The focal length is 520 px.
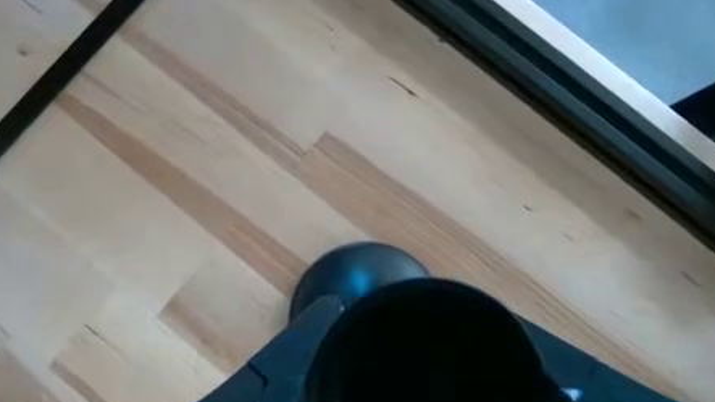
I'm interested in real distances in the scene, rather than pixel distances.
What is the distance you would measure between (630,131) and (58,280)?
0.271m

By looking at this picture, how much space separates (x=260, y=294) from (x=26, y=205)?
4.49 inches

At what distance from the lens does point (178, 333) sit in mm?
232

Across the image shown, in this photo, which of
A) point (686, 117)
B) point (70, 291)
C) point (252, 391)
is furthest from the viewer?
point (686, 117)

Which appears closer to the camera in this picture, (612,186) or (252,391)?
(252,391)

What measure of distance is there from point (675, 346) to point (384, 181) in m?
0.159

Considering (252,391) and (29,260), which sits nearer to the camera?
(252,391)

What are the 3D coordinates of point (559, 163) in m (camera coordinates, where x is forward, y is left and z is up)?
(0.251, -0.097, 0.018)

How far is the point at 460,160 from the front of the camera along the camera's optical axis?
249mm

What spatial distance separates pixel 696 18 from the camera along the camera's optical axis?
3.498 feet

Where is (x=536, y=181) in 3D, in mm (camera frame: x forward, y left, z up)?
(250, -86, 9)

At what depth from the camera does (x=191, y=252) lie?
0.238m

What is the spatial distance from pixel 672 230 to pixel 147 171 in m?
0.251

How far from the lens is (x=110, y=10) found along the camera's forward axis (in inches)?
9.92

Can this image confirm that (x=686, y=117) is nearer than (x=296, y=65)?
No

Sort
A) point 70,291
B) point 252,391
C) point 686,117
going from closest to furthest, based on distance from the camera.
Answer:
point 252,391 → point 70,291 → point 686,117

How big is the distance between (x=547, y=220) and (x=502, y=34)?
9.0 centimetres

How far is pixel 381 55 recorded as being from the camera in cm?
25.4

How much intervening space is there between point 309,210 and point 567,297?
0.128 metres

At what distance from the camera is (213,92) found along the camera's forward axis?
24.8 cm

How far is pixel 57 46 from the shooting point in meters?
0.249

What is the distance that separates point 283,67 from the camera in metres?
0.251

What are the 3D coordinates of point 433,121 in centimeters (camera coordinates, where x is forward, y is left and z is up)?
(25.1, -3.6, 3.7)
